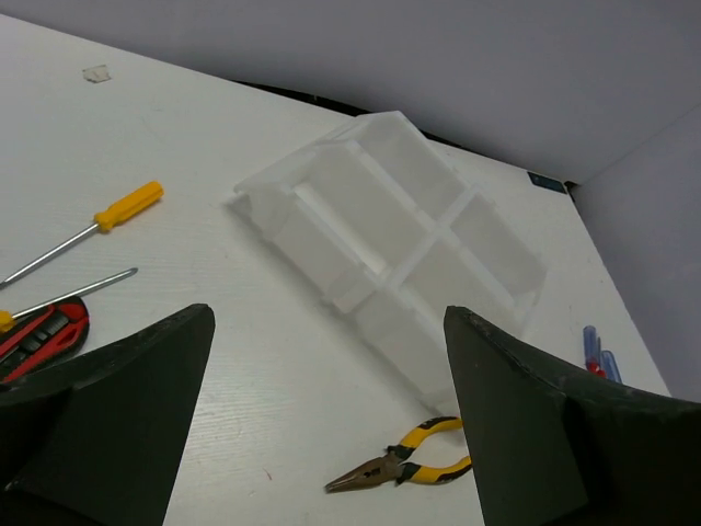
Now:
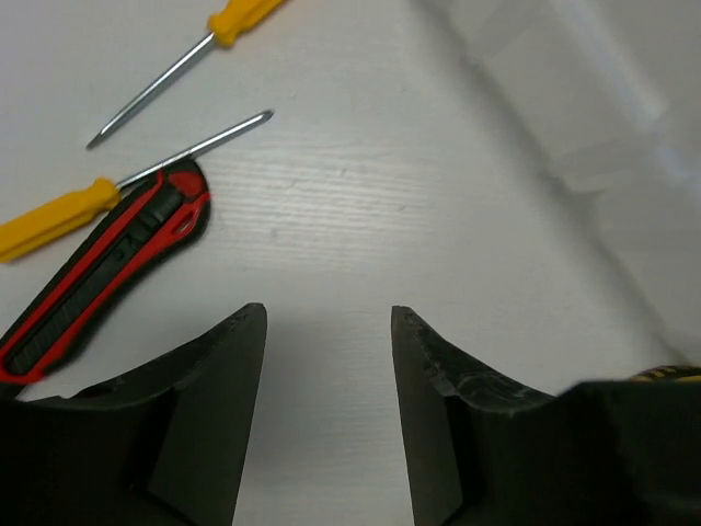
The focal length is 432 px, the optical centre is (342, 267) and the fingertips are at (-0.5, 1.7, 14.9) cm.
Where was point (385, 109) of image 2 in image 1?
[214, 267]
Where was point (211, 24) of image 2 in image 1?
[96, 218]
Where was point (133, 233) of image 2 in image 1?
[25, 346]
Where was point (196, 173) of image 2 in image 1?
[80, 304]
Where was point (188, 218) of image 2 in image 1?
[72, 334]
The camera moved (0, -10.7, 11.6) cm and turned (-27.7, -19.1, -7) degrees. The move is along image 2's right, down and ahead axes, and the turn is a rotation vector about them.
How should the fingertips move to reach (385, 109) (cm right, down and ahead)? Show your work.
In image 1: (214, 267)
Lens distortion: small
Without the rotation = (214, 267) rotated by (27.7, 19.1, 7) degrees = (372, 35)
Shift in y = 35 - 109 = -74 px
Pixels from centre = 35 - 267 = -232 px
Depth = (focal length × move down - pixels from centre × move ahead) / shift = (432 × (-10.7) - (-232) × 11.6) / (-74) = (-4622.4 - (-2691.2)) / (-74) = -1931.2 / (-74) = 26.1 cm
Right of the camera = (x - centre x) × depth / focal length = (385 - 342) × 26.1 / 432 = 2.6 cm
Down from the camera = (y - centre y) × depth / focal length = (109 - 267) × 26.1 / 432 = -9.5 cm
Offset = (right, down, depth) - fingertips = (2.6, -9.5, 26.1) - (-0.5, 1.7, 14.9) = (3.1, -11.2, 11.2) cm
Between the fingers? no
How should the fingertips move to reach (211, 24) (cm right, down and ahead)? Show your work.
In image 1: (96, 218)
Lens distortion: small
Without the rotation = (96, 218) rotated by (27.7, 19.1, 7) degrees = (256, -29)
Shift in y = -29 - 24 = -53 px
Pixels from centre = -29 - 267 = -296 px
Depth = (focal length × move down - pixels from centre × move ahead) / shift = (432 × (-10.7) - (-296) × 11.6) / (-53) = (-4622.4 - (-3433.6)) / (-53) = -1188.8 / (-53) = 22.4 cm
Right of the camera ≈ -6.9 cm
Down from the camera ≈ -12.7 cm
Offset = (right, down, depth) - fingertips = (-6.9, -12.7, 22.4) - (-0.5, 1.7, 14.9) = (-6.4, -14.4, 7.5) cm
Between the fingers? no
